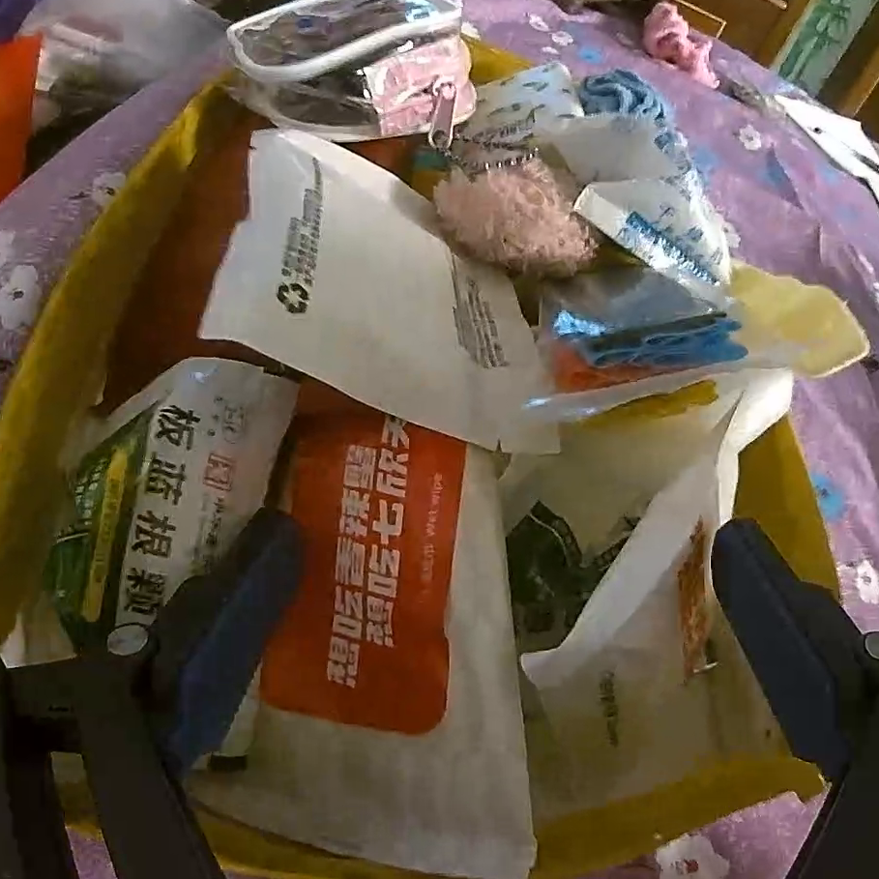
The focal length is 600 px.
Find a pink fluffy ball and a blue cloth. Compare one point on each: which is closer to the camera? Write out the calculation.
Pink fluffy ball: at (514, 219), depth ≈ 14.5 cm
Blue cloth: at (626, 99), depth ≈ 20.7 cm
Compare the depths: 14.5 < 20.7
Answer: pink fluffy ball
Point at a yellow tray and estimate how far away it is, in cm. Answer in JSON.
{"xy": [31, 369], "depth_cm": 9.1}
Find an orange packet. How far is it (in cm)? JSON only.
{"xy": [369, 592], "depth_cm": 10.1}
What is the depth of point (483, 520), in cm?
10.9
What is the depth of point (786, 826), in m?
0.121
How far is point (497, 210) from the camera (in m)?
0.145
